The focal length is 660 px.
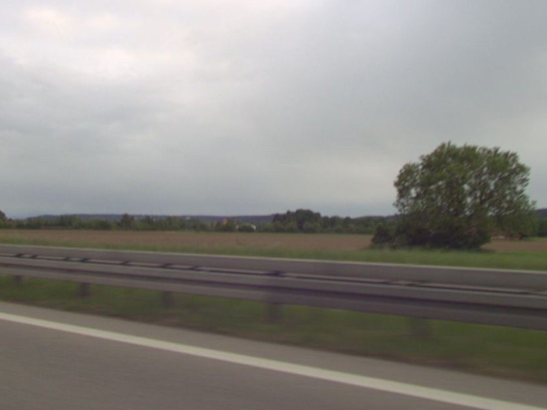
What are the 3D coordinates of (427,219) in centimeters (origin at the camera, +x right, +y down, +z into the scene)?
(1726, 162, 7628)

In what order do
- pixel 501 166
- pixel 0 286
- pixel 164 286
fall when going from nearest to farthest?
pixel 164 286, pixel 0 286, pixel 501 166

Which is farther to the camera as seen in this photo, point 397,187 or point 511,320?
point 397,187

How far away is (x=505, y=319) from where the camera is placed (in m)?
6.53

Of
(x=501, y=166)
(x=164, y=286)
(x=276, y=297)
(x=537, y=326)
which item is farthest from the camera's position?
(x=501, y=166)

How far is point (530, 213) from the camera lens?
246 ft

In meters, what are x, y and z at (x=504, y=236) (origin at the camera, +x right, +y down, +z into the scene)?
(27.32, 3.61, 81.37)

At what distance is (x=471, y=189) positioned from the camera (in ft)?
240

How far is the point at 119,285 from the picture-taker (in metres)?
9.87

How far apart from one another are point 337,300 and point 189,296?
2.75 m

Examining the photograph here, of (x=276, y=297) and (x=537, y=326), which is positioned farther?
(x=276, y=297)

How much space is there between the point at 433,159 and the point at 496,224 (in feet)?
35.0

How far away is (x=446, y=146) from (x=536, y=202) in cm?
1145

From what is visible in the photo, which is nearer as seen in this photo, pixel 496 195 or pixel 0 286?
pixel 0 286

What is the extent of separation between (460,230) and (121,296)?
71984mm

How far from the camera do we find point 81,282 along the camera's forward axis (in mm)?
10440

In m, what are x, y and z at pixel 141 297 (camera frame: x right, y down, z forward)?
(-2.13, 1.45, 10.61)

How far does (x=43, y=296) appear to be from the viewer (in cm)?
1090

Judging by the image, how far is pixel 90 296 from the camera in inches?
430

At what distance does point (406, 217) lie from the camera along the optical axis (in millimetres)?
79720

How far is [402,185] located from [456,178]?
766cm

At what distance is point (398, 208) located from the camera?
80.7 m

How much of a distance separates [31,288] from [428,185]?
69828mm
